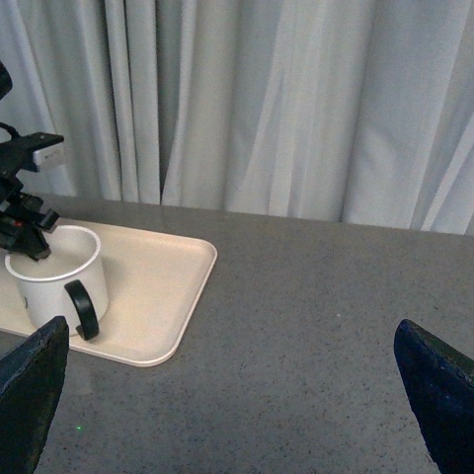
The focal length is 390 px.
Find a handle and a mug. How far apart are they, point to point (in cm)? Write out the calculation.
Handle: pixel (88, 330), depth: about 37.7 cm
Mug: pixel (64, 283), depth: about 38.2 cm
Offset across the image: about 5.0 cm
Depth offset = 38.2 - 37.7 = 0.5 cm
Total distance = sqrt(offset across the image^2 + depth offset^2) = sqrt(5.0^2 + 0.5^2) = 5.0 cm
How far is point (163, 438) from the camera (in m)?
0.324
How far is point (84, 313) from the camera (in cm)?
37.0
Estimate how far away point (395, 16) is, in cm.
44.7
